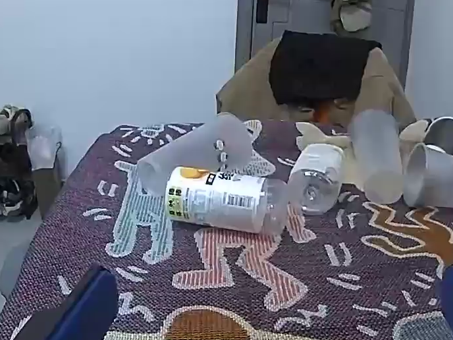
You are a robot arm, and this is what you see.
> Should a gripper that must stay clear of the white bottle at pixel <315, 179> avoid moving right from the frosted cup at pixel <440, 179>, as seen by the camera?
No
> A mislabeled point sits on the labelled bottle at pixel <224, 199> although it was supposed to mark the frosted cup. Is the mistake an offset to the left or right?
Left
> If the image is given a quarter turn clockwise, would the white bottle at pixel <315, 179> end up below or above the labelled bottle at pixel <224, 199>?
Below
